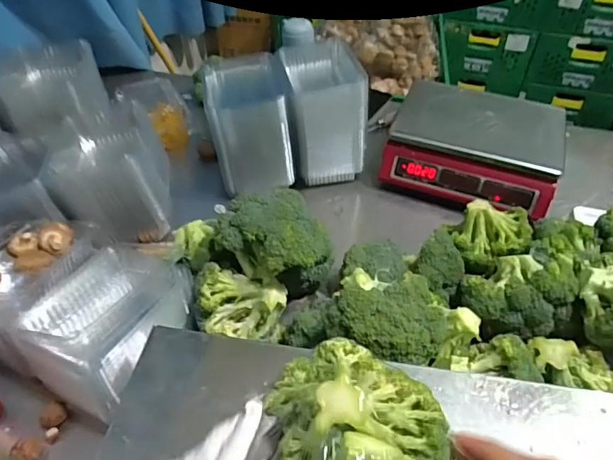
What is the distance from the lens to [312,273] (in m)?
0.66

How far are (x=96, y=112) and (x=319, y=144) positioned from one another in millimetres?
408

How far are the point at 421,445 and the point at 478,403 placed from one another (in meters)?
0.11

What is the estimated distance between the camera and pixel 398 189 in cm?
89.4

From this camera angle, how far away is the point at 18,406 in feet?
1.93

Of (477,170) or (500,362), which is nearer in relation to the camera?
(500,362)

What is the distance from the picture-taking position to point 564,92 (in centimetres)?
184.3

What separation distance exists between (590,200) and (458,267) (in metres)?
0.38

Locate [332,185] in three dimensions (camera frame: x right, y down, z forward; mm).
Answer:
(48, -83, 878)

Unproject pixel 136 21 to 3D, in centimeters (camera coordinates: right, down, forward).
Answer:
(-43.5, -53.2, 120.9)

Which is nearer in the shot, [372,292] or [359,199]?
[372,292]

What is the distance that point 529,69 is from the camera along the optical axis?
1839 mm

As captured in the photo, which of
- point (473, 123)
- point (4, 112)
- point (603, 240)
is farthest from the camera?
point (473, 123)

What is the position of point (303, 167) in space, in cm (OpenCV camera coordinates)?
(-0.5, -11.1, 83.9)

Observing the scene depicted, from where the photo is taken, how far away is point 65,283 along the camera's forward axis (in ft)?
1.84

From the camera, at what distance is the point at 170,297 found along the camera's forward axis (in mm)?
556

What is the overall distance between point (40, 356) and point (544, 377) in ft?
1.79

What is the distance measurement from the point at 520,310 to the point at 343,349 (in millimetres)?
295

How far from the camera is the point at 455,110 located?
875 mm

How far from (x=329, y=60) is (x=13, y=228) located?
575mm

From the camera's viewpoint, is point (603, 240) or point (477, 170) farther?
point (477, 170)

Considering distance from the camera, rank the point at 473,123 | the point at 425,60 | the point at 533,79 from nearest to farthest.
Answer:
the point at 473,123 → the point at 425,60 → the point at 533,79

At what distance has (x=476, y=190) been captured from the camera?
80.3 cm
